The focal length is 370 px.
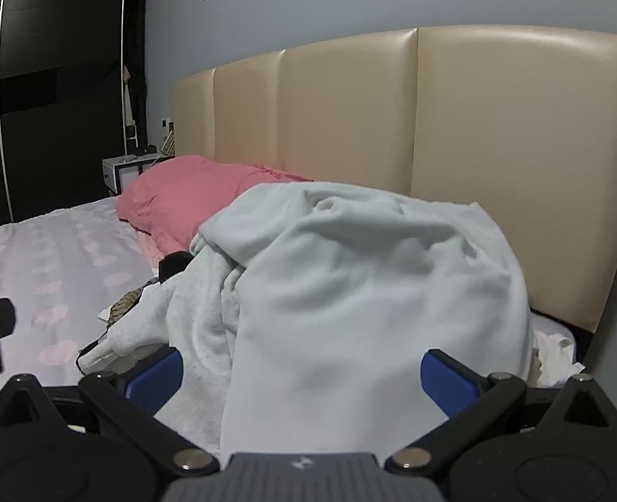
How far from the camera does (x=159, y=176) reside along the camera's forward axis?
1089 mm

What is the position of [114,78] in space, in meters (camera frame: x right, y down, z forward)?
(-1.358, -1.225, 2.152)

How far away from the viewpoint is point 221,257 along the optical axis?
1.263 feet

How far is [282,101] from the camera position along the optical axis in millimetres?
1057

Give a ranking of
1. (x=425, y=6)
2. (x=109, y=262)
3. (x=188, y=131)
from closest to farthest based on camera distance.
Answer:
(x=425, y=6) → (x=109, y=262) → (x=188, y=131)

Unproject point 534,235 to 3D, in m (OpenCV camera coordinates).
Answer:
(0.420, -0.032, 0.597)

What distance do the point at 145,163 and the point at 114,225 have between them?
0.76 metres

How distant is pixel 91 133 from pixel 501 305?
8.658 ft

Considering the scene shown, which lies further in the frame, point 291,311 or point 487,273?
point 487,273

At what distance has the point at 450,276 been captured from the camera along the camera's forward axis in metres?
0.34

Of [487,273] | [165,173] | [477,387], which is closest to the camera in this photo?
[477,387]

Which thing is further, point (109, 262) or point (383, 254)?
point (109, 262)

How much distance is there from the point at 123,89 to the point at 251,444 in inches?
105.64

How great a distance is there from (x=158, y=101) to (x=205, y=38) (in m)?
0.82

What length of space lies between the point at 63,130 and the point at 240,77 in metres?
1.65

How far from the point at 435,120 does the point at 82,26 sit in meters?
2.50

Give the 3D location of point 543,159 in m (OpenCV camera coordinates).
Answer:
(0.415, -0.163, 0.547)

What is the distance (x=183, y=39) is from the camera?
5.646 feet

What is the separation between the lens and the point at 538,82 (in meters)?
0.51

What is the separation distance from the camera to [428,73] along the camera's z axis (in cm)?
68.1

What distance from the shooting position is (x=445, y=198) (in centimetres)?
73.3

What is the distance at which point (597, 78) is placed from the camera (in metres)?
0.42

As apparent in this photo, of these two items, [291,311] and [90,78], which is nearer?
[291,311]
